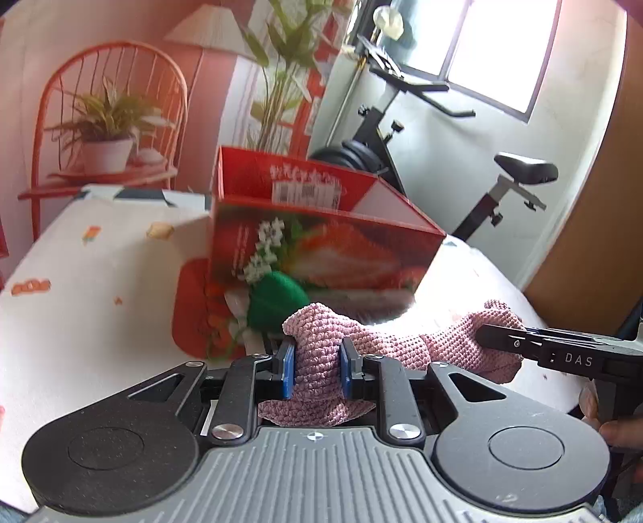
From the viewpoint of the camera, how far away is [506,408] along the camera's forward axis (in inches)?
2.38

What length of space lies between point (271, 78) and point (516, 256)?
1.194 meters

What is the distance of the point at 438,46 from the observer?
1.187 meters

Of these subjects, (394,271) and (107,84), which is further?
(107,84)

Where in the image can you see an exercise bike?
(372,132)

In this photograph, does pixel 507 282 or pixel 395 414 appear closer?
pixel 395 414

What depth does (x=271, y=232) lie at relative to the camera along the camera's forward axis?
0.319 metres

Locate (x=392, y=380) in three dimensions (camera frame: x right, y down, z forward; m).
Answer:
(0.023, 0.033, 0.085)

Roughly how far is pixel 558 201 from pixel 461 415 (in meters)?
1.319

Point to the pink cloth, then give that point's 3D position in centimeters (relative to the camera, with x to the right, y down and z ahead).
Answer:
[322, 354], at (0.3, 4.0, 14.1)

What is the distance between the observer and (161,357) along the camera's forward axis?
26.0 cm

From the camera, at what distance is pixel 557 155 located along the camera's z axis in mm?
865

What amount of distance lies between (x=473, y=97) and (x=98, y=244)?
4.831 ft

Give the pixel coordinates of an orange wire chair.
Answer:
(109,117)

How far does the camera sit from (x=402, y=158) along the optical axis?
4.522 ft

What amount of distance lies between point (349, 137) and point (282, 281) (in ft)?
4.648

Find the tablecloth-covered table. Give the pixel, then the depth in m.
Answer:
[101, 290], 0.296 m

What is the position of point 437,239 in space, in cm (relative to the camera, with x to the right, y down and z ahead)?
(16.8, -4.4, 39.2)

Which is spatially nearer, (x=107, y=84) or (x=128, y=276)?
(x=128, y=276)

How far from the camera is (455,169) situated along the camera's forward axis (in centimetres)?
119.6

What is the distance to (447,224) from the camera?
128.1 cm
